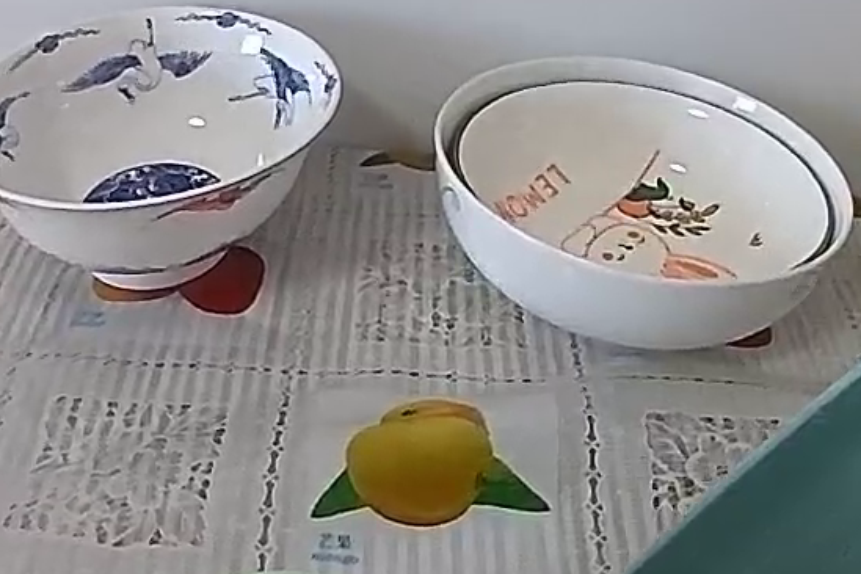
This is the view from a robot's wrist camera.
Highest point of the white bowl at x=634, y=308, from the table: 5.7cm.
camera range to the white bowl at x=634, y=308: 38.4cm.
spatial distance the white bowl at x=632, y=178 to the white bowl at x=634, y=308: 15.1cm.
